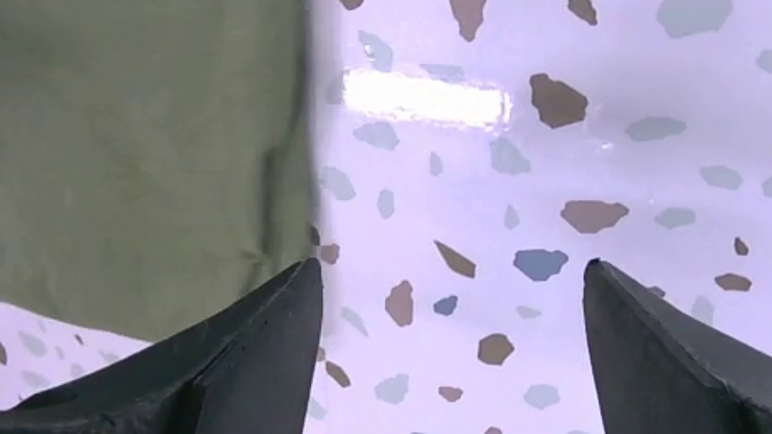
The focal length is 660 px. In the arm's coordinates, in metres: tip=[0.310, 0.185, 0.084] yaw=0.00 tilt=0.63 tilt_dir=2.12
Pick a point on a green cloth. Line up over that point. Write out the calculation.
Green cloth: at (110, 138)
Going straight down, the gripper lands at: (536, 177)
Offset right in the picture ~ -0.181 m
Offset up in the picture ~ -0.004 m
Picture right, in the arm's axes = (cos(yaw), sin(yaw)) = (cos(0.00), sin(0.00)) = (1.000, 0.000)
Picture up, in the arm's axes = (-sin(yaw), cos(yaw)) = (0.000, 1.000)
Move = offset right * picture right + offset up * picture up = -0.181 * (1.000, 0.000) + (-0.004) * (0.000, 1.000) = (-0.181, -0.004) m
Goal = tip + move = (0.310, 0.185) + (-0.181, -0.004) = (0.129, 0.181) m
Length of the move = sqrt((-0.181)**2 + (-0.004)**2) = 0.181 m
Lined up already (within 0.02 m)? 0.181 >= 0.02, so no
